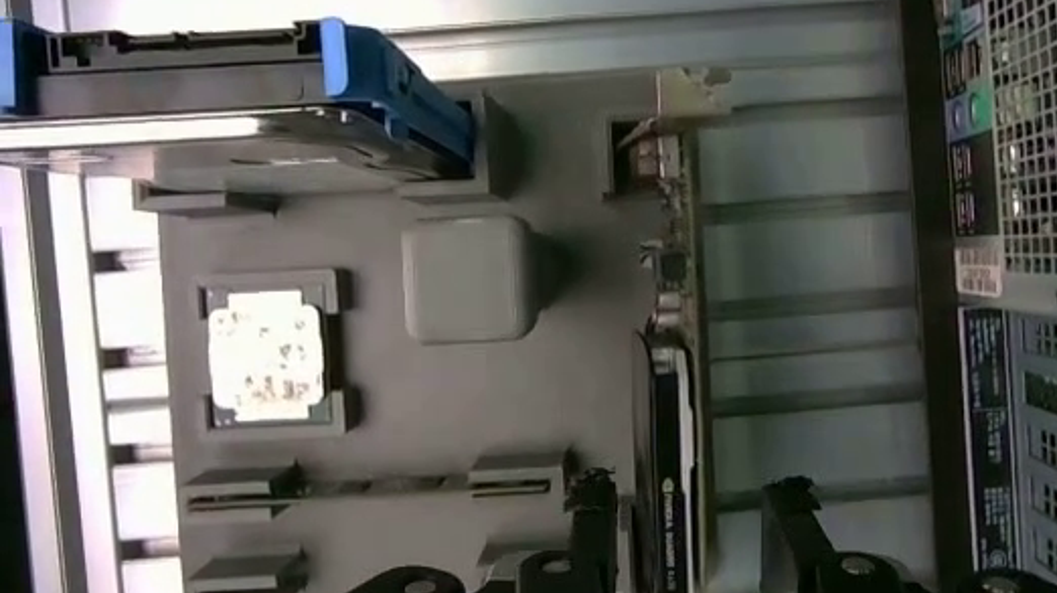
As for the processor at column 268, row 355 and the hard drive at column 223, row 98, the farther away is the processor.
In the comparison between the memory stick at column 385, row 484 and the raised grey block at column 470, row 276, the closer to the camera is the raised grey block.
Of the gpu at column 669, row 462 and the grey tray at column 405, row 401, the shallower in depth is the gpu.
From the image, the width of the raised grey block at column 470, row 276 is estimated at 2.9 centimeters.
